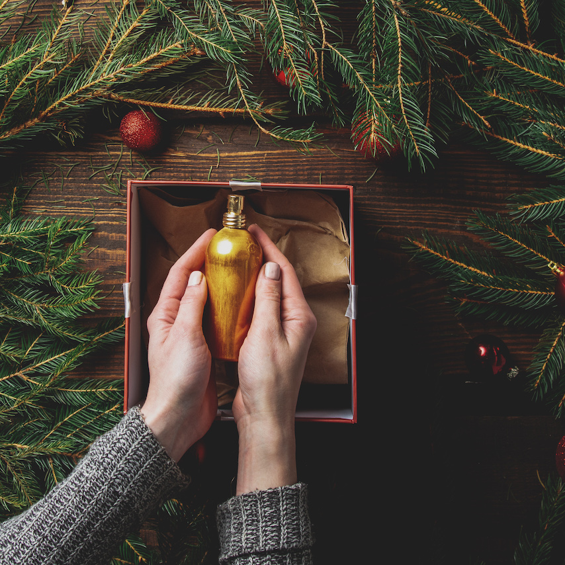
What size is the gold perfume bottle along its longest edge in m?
0.127 meters
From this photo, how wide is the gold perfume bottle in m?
0.037 meters
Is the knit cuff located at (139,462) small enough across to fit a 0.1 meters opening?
yes
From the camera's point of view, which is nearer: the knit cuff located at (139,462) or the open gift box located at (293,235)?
the knit cuff
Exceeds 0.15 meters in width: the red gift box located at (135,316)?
yes
